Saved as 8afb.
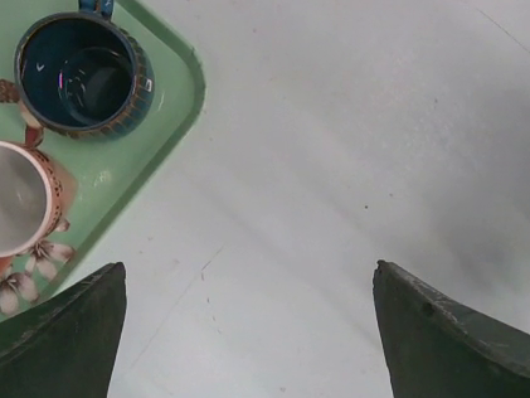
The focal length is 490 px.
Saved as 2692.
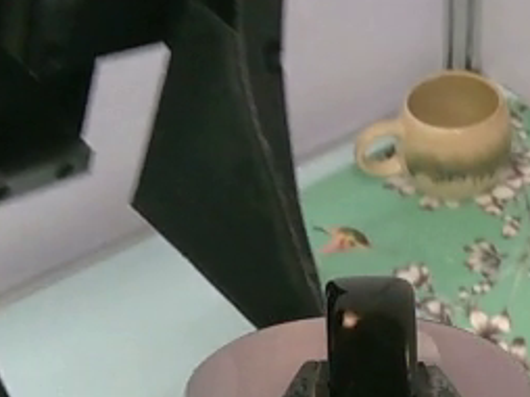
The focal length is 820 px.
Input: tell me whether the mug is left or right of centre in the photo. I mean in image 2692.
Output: Right.
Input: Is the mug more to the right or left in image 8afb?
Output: Left.
